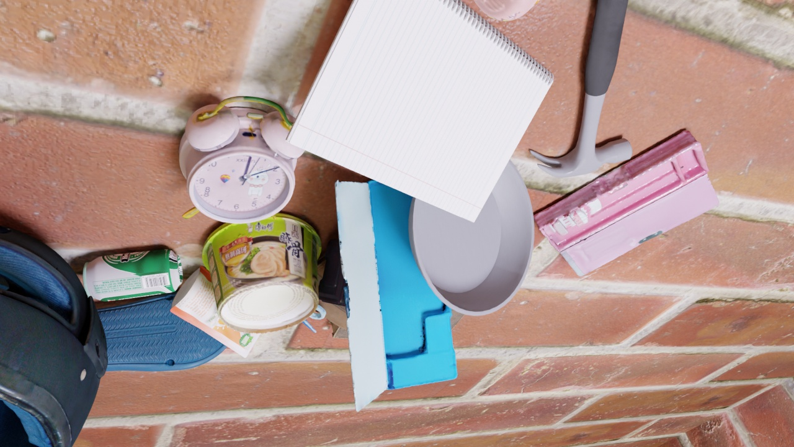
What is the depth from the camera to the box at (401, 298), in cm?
65.1
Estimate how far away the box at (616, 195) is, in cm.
82.0
